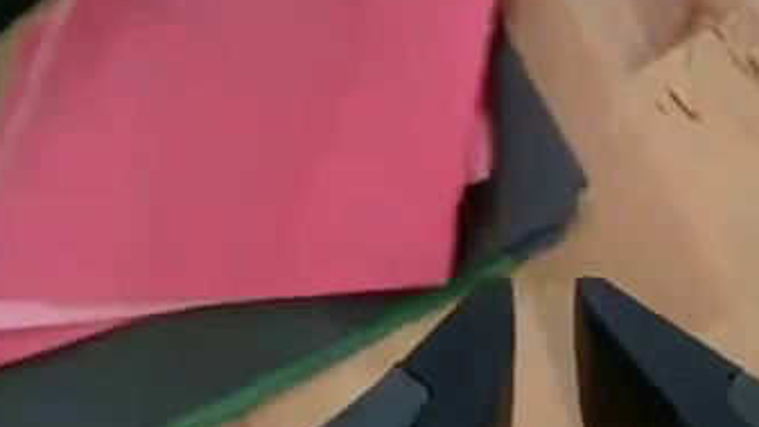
[request] Ignoring left-right and up-down, how far ahead of the fingers along the gripper's pointing direction is the dark grey sheet @ (522, 190)?
[reply] 0.124 m
[request] Is the arm lined up on the dark grey sheet @ (522, 190), give or take 0.01 m?
[reply] No
